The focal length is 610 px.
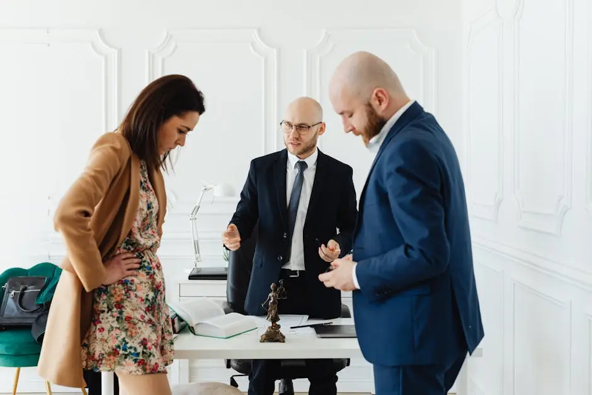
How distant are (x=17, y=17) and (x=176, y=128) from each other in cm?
302

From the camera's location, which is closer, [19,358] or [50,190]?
[19,358]

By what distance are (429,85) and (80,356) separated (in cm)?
331

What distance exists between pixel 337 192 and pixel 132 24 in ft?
7.88

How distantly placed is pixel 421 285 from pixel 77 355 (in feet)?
3.65

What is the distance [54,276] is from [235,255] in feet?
4.43

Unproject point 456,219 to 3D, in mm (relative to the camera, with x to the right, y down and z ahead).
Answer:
(491, 67, 1853)

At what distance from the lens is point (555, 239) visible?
2.69 metres

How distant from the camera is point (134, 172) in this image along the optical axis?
6.66ft

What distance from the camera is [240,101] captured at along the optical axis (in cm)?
452

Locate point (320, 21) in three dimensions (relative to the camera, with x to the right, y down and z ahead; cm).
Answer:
(18, -130, 448)

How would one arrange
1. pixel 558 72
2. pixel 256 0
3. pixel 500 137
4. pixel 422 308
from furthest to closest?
pixel 256 0 > pixel 500 137 > pixel 558 72 > pixel 422 308

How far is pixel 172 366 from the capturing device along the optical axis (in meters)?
4.22

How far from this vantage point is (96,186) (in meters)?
1.86

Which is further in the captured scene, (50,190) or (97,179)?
(50,190)

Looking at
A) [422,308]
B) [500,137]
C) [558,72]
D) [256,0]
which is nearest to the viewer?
[422,308]

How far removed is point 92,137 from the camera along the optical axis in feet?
14.9

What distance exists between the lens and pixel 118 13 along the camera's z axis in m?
4.48

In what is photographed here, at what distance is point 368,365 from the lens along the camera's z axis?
455 cm

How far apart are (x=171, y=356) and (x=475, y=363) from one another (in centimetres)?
260

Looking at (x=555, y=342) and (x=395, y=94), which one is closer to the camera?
(x=395, y=94)

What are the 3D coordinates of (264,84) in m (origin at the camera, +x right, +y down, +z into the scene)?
(-0.24, -0.84, 4.50)

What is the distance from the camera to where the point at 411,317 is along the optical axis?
1.81 meters
